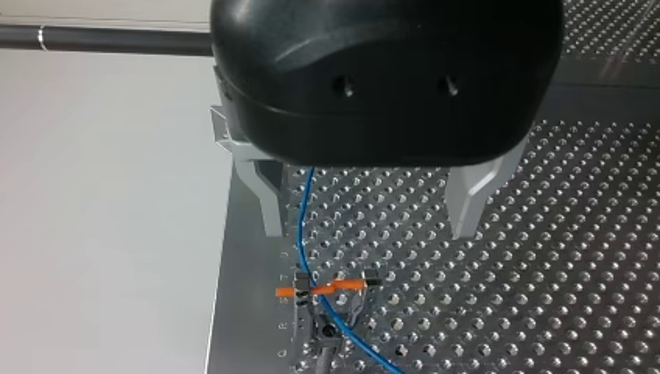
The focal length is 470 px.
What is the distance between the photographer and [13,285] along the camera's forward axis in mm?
354

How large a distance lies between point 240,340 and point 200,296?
0.168 ft

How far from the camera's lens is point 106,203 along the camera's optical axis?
41.4cm

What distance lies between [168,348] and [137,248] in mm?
96

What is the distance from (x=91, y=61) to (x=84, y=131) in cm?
13.3

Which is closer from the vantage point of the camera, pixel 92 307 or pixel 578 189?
pixel 92 307

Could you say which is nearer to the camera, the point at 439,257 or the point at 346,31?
the point at 346,31

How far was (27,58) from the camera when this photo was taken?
1.826ft

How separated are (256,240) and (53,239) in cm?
16.4

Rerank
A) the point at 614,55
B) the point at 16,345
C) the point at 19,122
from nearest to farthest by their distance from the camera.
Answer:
the point at 16,345
the point at 19,122
the point at 614,55

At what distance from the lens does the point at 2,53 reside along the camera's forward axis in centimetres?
55.8

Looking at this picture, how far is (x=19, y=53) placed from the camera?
56.2 centimetres

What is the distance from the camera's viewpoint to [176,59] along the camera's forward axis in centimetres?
58.4

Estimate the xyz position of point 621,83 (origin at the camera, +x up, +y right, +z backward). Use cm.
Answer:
(14.2, 34.2, -56.7)

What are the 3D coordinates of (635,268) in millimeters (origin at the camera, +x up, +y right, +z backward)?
(-56, 250, -395)

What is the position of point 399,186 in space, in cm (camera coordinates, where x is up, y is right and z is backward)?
(1.4, 5.9, -43.4)

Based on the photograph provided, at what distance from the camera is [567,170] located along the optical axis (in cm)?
46.4

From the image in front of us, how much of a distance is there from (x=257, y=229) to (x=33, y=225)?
0.186 metres

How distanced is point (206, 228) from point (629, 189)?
0.395 meters

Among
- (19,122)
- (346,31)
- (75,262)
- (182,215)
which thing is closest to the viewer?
(346,31)

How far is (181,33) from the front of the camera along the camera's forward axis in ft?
1.995

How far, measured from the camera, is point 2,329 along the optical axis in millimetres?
330
